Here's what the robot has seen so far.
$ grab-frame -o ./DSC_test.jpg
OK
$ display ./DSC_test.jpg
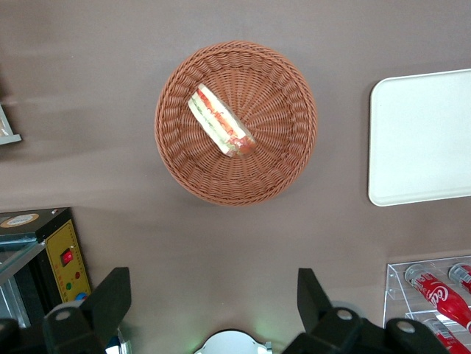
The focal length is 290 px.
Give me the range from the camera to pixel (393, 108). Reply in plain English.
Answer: The depth of pixel (393, 108) is 56.4 cm.
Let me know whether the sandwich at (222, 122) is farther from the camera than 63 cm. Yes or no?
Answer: No.
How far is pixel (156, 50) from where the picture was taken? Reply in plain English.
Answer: Along the camera's viewing axis, pixel (156, 50) is 52.1 cm out.
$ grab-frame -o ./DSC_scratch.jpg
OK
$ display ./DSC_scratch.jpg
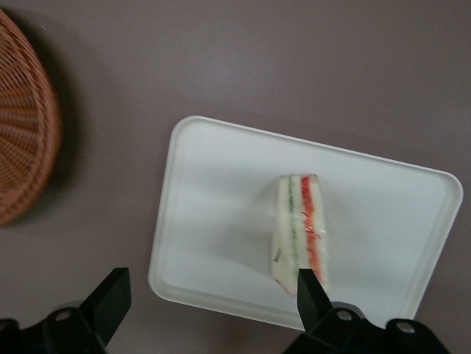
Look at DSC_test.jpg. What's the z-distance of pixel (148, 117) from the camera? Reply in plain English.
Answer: The range from the camera to pixel (148, 117) is 55.4 cm.
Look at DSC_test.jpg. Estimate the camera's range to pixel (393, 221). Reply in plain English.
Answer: The scene depth at pixel (393, 221) is 63.9 cm.
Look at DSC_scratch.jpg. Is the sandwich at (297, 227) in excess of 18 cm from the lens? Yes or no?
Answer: Yes.
